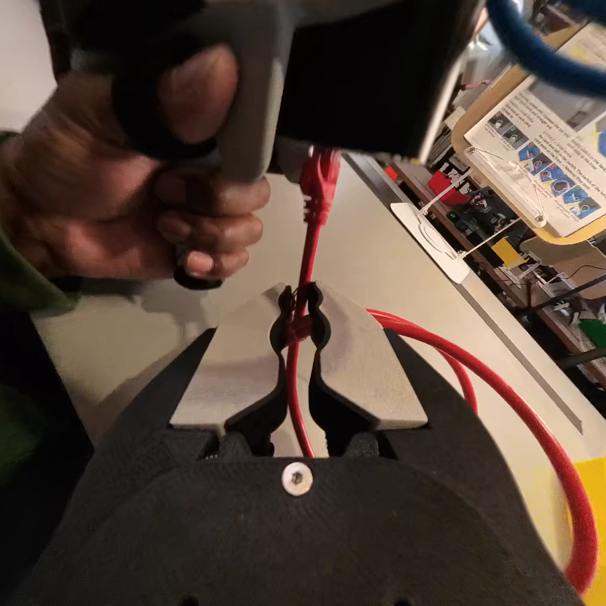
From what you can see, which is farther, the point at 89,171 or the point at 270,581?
the point at 89,171

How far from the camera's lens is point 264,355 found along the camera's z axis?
8.3cm

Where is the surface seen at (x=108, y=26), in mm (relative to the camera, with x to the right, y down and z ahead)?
(-62, -88, 81)

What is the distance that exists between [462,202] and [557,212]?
1496mm

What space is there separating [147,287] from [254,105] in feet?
0.480

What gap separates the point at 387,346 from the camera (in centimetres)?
8.7

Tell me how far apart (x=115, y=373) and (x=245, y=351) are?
108 mm

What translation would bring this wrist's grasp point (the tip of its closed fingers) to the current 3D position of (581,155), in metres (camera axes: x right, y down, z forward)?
(0.495, -0.253, 0.307)

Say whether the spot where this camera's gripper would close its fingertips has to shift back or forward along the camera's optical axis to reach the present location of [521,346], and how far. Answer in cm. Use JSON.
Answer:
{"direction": "forward", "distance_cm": 39.5}

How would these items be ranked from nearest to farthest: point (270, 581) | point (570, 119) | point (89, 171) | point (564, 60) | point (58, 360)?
point (270, 581) → point (564, 60) → point (89, 171) → point (58, 360) → point (570, 119)

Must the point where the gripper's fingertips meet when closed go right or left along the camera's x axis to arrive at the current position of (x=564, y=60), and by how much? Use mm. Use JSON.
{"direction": "right", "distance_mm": 66}

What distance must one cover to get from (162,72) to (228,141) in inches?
0.97

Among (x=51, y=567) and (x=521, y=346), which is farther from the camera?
(x=521, y=346)

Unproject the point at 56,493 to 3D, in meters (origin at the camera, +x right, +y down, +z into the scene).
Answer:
(-0.110, 0.085, 0.113)

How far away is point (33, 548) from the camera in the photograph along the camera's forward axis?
104 millimetres

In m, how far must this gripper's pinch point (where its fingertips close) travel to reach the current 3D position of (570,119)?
0.652

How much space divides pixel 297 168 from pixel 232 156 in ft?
0.159

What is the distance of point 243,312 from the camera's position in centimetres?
10.4

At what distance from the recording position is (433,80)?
0.073 m

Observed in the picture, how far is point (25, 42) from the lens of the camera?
9.62 inches

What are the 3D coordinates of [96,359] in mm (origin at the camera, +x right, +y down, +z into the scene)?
(-116, 32, 143)

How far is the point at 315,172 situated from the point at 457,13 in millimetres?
55

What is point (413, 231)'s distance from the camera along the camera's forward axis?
21.57 inches

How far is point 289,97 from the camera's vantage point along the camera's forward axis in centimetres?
9.0

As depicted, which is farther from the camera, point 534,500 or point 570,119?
point 570,119

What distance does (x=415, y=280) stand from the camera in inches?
16.91

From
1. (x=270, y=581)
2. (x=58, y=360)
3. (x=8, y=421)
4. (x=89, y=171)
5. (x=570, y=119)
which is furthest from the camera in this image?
(x=570, y=119)
